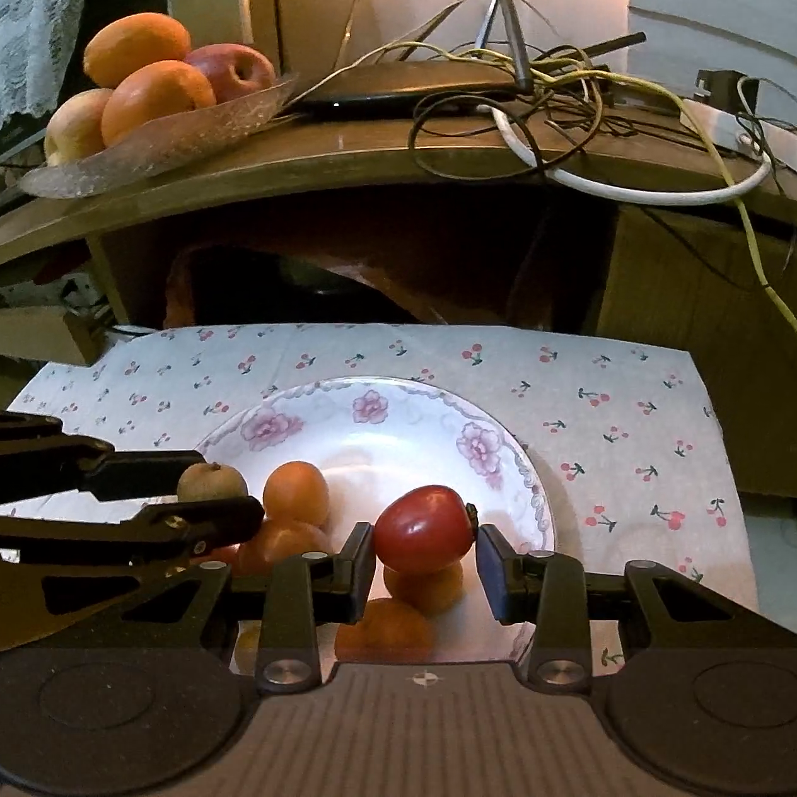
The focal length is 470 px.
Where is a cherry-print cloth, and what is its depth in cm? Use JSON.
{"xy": [618, 428], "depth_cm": 24.6}
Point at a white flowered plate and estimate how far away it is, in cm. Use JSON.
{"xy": [380, 436], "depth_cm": 23.9}
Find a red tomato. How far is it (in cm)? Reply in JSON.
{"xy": [425, 530], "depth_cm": 13.3}
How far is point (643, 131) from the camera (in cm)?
28.4
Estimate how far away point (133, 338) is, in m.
0.35
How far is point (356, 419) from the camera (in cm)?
24.2
